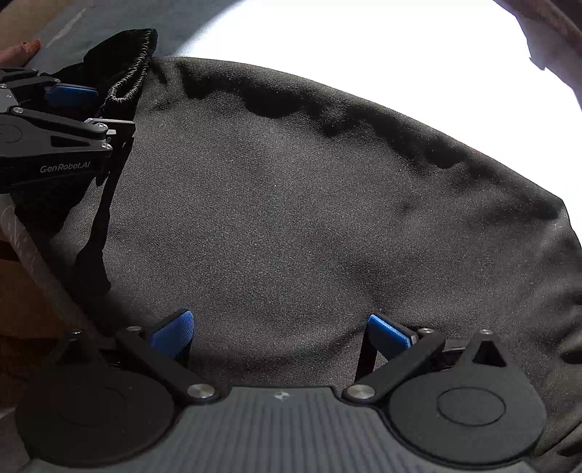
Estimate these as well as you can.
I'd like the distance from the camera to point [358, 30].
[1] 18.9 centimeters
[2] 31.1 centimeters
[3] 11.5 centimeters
1
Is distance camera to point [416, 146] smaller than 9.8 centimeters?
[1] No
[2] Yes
1
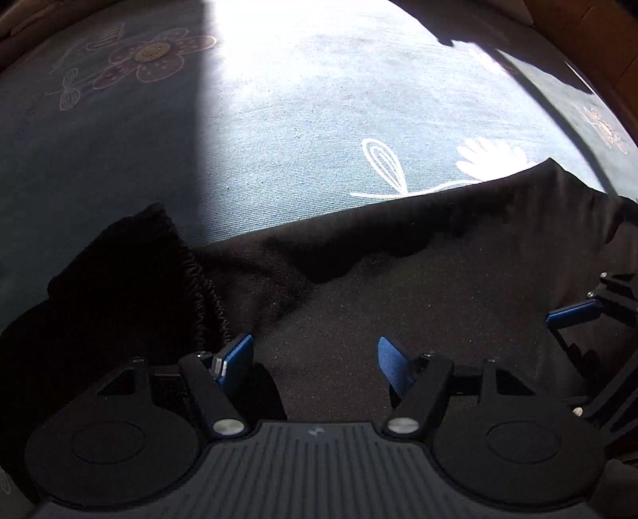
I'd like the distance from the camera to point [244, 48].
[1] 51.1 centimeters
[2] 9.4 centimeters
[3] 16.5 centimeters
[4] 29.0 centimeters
4
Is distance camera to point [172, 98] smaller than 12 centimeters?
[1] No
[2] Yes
1
